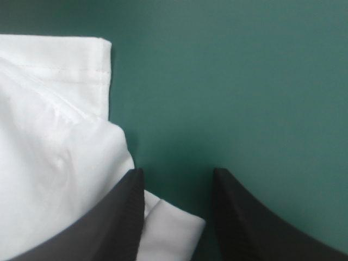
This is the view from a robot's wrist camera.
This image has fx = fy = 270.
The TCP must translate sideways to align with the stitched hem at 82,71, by 5.1 cm to the left.
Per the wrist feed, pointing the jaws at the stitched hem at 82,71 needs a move up.
